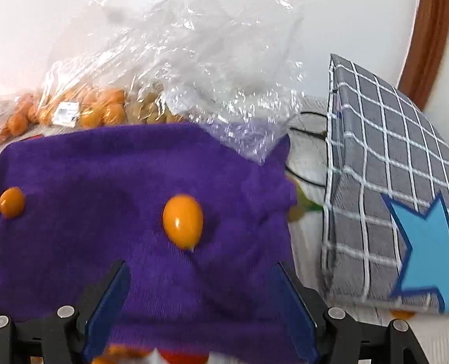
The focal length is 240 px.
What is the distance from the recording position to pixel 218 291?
16.1 cm

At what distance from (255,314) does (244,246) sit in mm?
57

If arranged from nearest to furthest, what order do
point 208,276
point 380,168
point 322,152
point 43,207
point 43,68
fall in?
point 208,276, point 43,207, point 380,168, point 322,152, point 43,68

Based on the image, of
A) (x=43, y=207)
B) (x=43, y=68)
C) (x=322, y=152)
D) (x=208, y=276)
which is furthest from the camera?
(x=43, y=68)

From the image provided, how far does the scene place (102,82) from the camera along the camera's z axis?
0.30m

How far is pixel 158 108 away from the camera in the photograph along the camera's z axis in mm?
285

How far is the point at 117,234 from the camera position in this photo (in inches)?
7.41

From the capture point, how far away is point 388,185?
0.728 ft

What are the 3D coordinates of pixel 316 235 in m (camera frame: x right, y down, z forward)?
(0.085, 0.048, 0.208)

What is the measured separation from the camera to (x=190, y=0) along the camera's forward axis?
0.901 ft

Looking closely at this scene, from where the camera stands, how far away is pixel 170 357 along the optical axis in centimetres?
13.0

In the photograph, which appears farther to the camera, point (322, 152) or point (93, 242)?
point (322, 152)

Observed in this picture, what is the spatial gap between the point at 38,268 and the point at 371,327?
239 mm

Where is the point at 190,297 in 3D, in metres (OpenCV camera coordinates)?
(-0.023, 0.082, 0.157)

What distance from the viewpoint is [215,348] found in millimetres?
122

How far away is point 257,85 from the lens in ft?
0.75

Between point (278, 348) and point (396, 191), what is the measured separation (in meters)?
0.21

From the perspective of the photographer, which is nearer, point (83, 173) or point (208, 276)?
point (208, 276)

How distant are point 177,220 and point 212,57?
7.52 inches

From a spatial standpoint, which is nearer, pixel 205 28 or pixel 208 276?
pixel 208 276

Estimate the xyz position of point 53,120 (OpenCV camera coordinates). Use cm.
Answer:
(-25.8, -10.1, 29.5)

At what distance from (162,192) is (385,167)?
246 mm

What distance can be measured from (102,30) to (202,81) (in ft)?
0.64
